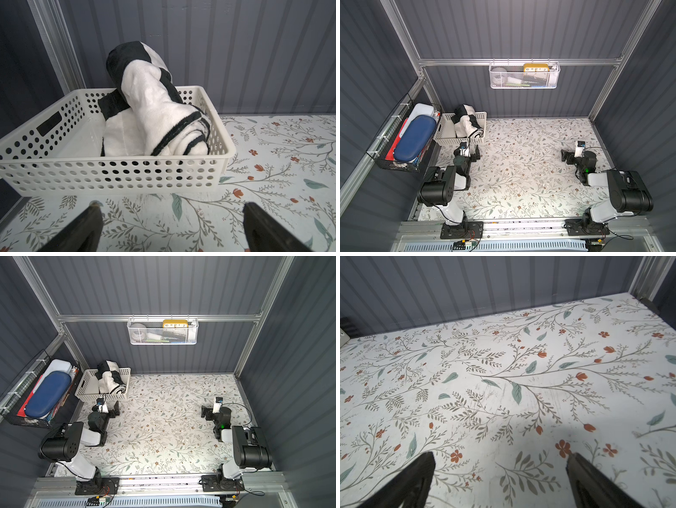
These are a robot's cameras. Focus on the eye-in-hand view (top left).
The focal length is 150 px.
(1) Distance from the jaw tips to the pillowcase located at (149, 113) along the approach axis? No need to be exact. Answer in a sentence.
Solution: For the fingertips to be even with the pillowcase located at (149, 113), the arm must advance 0.11 m.
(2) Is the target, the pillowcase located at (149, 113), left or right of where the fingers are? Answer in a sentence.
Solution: The side of the gripper that the pillowcase located at (149, 113) is on is the left.
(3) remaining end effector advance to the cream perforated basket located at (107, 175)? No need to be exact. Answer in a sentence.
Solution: Along where the gripper points, the separation between its tips and the cream perforated basket located at (107, 175) is 0.09 m.
